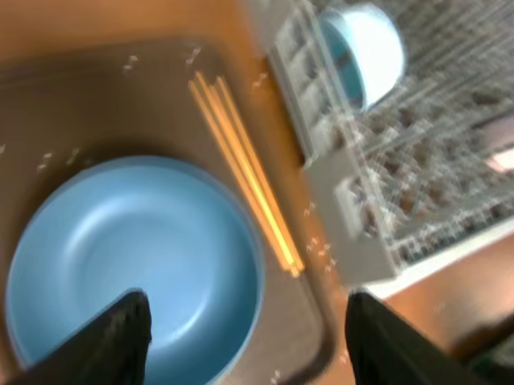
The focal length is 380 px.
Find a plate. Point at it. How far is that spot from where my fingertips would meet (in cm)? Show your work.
Where the fingertips would meet: pixel (246, 310), depth ≈ 9.5 cm
Plate: pixel (143, 226), depth ≈ 37.6 cm
Ahead = object depth - fingertip depth = 37.6 - 9.5 = 28.1 cm
Right of the fingertips ≈ -10.6 cm
Down from the fingertips ≈ 1.6 cm
Total distance = sqrt(ahead^2 + right^2 + down^2) = sqrt(28.1^2 + (-10.6)^2 + 1.6^2) = 30.1 cm
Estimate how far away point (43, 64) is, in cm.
38.4
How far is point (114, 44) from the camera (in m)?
0.418
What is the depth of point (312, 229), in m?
0.442
